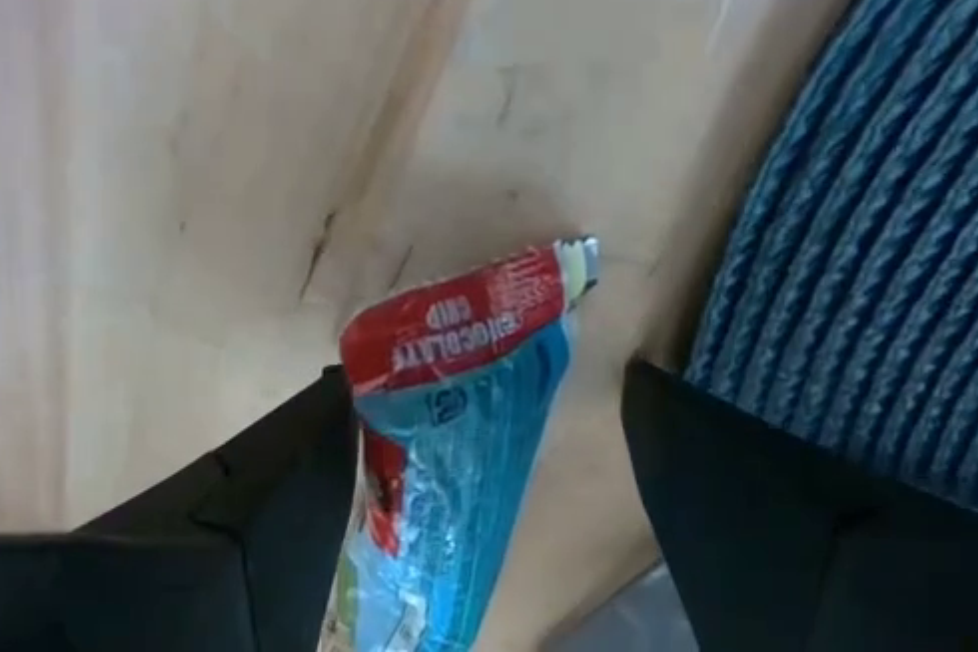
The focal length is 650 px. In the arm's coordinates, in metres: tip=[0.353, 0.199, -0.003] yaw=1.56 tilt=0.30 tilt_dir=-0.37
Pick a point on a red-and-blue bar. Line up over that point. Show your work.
Red-and-blue bar: at (454, 413)
Spot straight below the gripper: (508, 399)
Error right in the image: about -0.007 m
Error up in the image: about 0.019 m (as if seen from straight overhead; perspective puts the point's pixel below the landing spot)
Image right, in the arm's axes = (cos(yaw), sin(yaw)) = (cos(1.56), sin(1.56)) = (0.011, 1.000)
Image up, in the arm's axes = (-sin(yaw), cos(yaw)) = (-1.000, 0.011)
Move = error right * image right + error up * image up = -0.007 * (0.011, 1.000) + 0.019 * (-1.000, 0.011) = (-0.019, -0.007) m
Target = tip + move = (0.353, 0.199) + (-0.019, -0.007) = (0.334, 0.192) m
Distance to move = sqrt((-0.019)^2 + (-0.007)^2) = 0.02025 m
Already lined up (within 0.02 m)? 0.02025 >= 0.02, so no
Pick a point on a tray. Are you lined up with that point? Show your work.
Tray: at (929, 234)
Spot straight below the gripper: (508, 399)
Error right in the image: about 0.051 m
Error up in the image: about 0.037 m
Image right, in the arm's axes = (cos(yaw), sin(yaw)) = (cos(1.56), sin(1.56)) = (0.011, 1.000)
Image up, in the arm's axes = (-sin(yaw), cos(yaw)) = (-1.000, 0.011)
Move = error right * image right + error up * image up = 0.051 * (0.011, 1.000) + 0.037 * (-1.000, 0.011) = (-0.036, 0.051) m
Target = tip + move = (0.353, 0.199) + (-0.036, 0.051) = (0.317, 0.250) m
Distance to move = sqrt((-0.036)^2 + 0.051^2) = 0.062 m
Lined up (within 0.02 m)? 0.062 >= 0.02, so no
